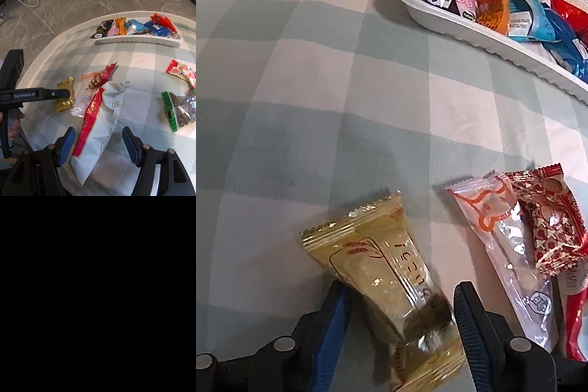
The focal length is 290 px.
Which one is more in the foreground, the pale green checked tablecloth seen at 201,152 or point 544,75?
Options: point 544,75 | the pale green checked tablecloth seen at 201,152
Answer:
the pale green checked tablecloth seen at 201,152
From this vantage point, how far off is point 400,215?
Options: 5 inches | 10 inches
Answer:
5 inches
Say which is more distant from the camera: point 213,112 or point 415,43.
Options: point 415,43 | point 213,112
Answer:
point 415,43
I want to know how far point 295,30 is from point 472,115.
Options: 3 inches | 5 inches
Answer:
5 inches
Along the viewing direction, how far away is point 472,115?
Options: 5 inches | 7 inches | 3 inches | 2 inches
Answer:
7 inches
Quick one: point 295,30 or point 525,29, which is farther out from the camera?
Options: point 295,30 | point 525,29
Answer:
point 525,29
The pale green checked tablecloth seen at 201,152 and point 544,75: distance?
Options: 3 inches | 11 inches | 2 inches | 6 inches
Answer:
11 inches
